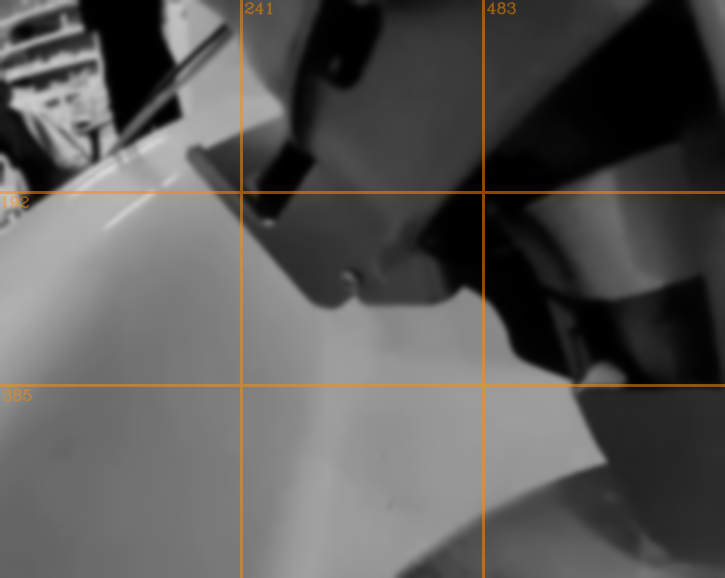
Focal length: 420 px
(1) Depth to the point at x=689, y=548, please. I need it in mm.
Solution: 83
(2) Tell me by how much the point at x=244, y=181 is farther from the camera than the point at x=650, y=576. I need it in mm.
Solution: 56
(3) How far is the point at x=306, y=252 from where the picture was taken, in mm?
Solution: 127
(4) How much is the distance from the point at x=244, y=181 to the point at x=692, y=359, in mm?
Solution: 125
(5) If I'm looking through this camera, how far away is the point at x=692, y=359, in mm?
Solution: 64
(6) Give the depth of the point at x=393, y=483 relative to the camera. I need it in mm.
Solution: 179
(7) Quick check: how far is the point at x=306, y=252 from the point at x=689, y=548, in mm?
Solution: 141
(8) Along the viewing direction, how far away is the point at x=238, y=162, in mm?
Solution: 139
